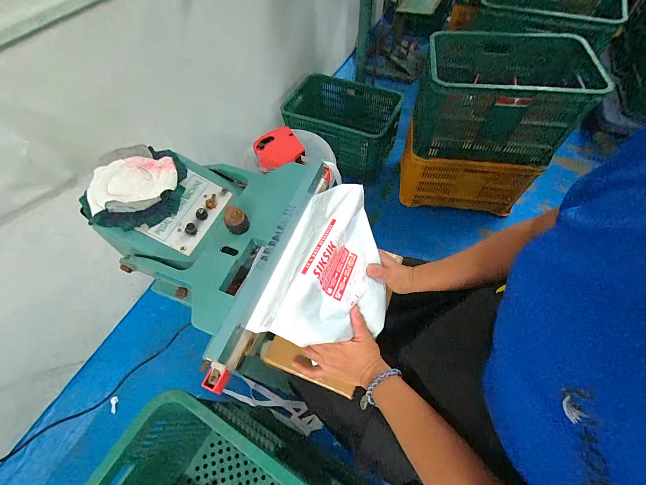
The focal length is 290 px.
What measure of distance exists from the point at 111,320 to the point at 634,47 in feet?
7.657

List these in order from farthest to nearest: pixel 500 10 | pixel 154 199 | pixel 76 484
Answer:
pixel 500 10 > pixel 76 484 > pixel 154 199

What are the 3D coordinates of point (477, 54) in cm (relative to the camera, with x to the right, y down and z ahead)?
(63.8, -77.4, 117.6)

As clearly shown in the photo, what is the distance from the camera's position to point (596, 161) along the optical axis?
1.440m

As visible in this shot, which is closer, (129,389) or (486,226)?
(129,389)

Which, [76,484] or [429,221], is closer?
[76,484]

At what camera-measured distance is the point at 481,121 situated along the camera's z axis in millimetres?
998

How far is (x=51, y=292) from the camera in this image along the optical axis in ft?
2.937

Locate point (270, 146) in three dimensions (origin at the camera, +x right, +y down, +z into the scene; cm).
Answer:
(-13.9, -25.8, 76.5)

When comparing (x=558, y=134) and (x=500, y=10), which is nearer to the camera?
(x=558, y=134)

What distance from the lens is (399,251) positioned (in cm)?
140.1

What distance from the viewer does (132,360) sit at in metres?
1.060

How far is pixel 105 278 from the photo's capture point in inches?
38.47

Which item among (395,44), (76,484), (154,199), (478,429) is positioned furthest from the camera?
(395,44)

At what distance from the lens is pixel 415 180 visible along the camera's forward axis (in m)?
1.237

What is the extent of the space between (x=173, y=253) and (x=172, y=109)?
4.132 ft

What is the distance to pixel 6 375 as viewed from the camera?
82.4 centimetres

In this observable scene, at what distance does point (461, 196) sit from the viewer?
1281 mm

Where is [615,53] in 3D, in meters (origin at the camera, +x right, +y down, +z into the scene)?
(1.233, -0.795, 1.202)

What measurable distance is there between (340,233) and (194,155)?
4.805 feet

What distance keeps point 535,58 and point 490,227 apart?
0.694 m

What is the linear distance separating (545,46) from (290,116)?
3.531 feet

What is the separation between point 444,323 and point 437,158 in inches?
33.52
